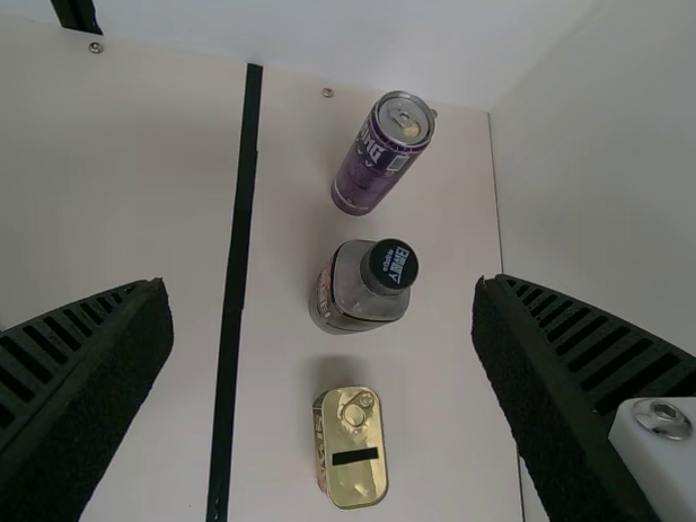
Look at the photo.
From the black-capped bottle at <360, 291> to point <540, 221> it is 26.3 cm.
Of point <540, 221> and the black-capped bottle at <360, 291>, the camera is farther from point <540, 221>.
Point <294, 195> lies at a distance from point <93, 166> of about 20.3 cm.
The camera sees point <143, 423> at a depth of 38.9 cm.
